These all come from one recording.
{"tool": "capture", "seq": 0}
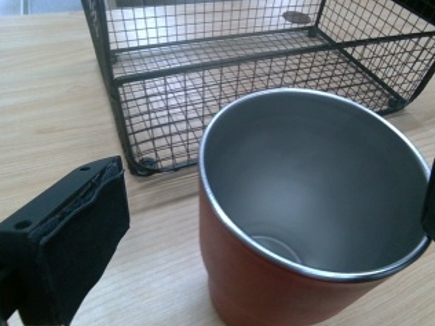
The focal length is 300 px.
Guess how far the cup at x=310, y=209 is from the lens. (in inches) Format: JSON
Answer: {"value_in": 6.6}
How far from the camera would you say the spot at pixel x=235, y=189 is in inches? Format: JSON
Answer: {"value_in": 6.3}
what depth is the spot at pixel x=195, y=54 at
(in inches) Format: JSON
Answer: {"value_in": 15.3}
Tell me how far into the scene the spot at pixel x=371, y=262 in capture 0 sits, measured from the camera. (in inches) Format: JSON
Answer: {"value_in": 4.9}
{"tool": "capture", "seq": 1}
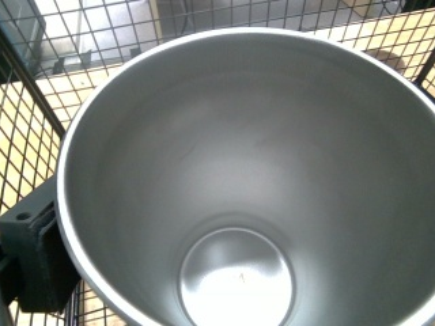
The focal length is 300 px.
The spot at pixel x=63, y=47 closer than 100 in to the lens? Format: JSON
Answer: {"value": true}
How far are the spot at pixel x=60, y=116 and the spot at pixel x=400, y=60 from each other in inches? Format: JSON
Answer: {"value_in": 14.1}
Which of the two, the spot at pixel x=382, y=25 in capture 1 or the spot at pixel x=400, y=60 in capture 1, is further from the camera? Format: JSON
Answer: {"value": "spot at pixel x=382, y=25 in capture 1"}
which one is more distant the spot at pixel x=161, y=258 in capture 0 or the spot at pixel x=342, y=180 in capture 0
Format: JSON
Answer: {"value": "spot at pixel x=161, y=258 in capture 0"}
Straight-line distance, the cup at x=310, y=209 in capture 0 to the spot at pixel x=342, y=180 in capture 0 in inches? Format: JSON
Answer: {"value_in": 1.1}
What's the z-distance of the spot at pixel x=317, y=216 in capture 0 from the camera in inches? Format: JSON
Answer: {"value_in": 6.6}
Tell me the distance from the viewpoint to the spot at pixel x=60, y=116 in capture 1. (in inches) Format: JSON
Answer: {"value_in": 11.2}
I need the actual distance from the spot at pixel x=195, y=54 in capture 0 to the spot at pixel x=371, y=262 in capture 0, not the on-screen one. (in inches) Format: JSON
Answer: {"value_in": 13.2}
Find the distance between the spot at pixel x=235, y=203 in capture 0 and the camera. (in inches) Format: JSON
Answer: {"value_in": 6.6}
